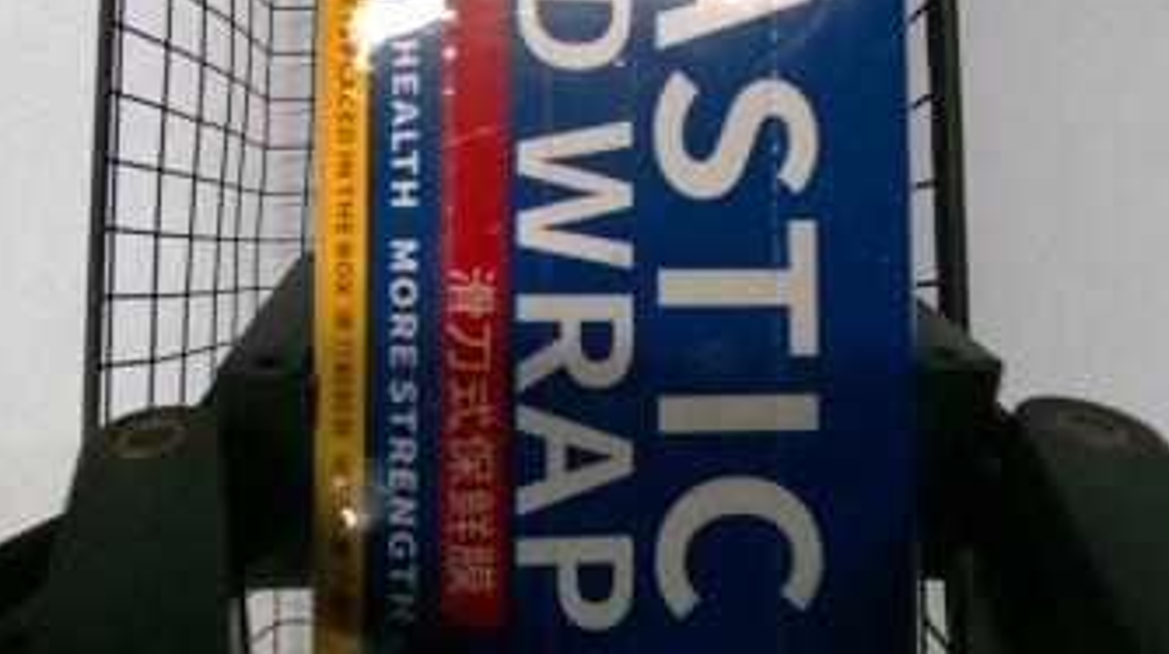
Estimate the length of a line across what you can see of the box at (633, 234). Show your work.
True span ≈ 4.4 cm
Opposite edges: (320, 234), (904, 234)
Span in pixels = 904 - 320 = 584 px
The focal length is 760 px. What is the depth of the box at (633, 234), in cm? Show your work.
Distance = focal length · true span / span in pixels = 760 · 4.4 / 584 = 5.7 cm
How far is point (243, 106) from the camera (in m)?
0.222
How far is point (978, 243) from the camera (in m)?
0.179
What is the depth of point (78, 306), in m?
0.228
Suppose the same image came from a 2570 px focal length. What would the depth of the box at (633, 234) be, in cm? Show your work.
Distance = focal length · true span / span in pixels = 2570 · 4.4 / 584 = 19.4 cm
